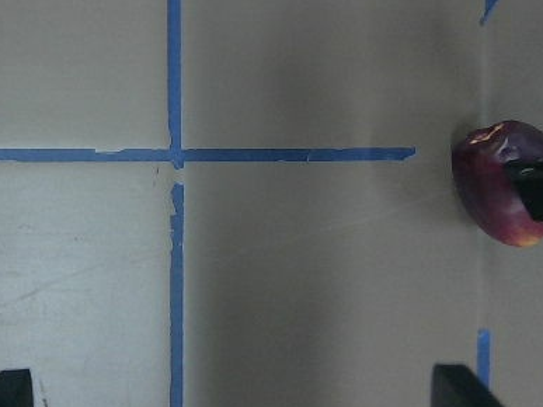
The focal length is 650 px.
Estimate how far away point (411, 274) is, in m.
0.507
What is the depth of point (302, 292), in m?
0.508
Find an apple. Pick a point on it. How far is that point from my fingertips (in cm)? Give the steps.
Where the fingertips would meet: pixel (228, 380), depth ≈ 16.0 cm
Apple: pixel (487, 192), depth ≈ 45.2 cm
Forward = object depth - fingertip depth = 45.2 - 16.0 = 29.2 cm
Right of the fingertips ≈ 20.3 cm
Down from the fingertips ≈ -2.6 cm
Straight-line distance = √(forward² + right² + down²) = √(29.2² + 20.3² + (-2.6)²) = 35.7 cm
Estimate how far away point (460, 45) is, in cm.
50.2
